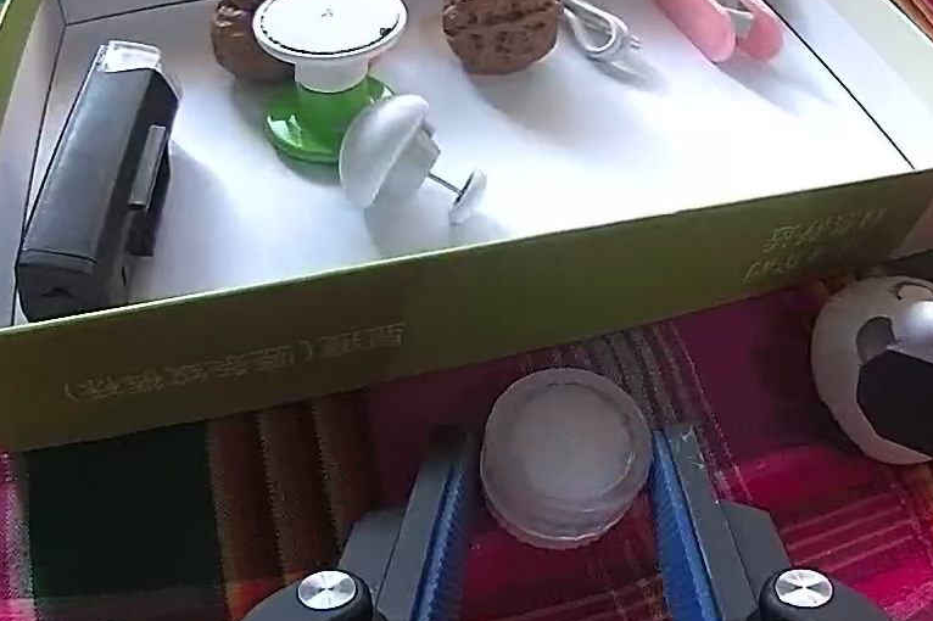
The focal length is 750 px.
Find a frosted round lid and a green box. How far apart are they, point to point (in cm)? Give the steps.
Frosted round lid: pixel (565, 448), depth ≈ 11.5 cm
Green box: pixel (856, 151), depth ≈ 20.5 cm
Gap across the image ≈ 10.5 cm
Depth gap = 20.5 − 11.5 = 9.0 cm
Straight-line distance = √(gap across the image² + depth gap²) = √(10.5² + 9.0²) = 13.8 cm
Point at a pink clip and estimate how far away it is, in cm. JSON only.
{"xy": [714, 9], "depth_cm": 21.2}
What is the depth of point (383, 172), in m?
0.14
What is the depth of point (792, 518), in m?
0.13
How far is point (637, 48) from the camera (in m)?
0.21
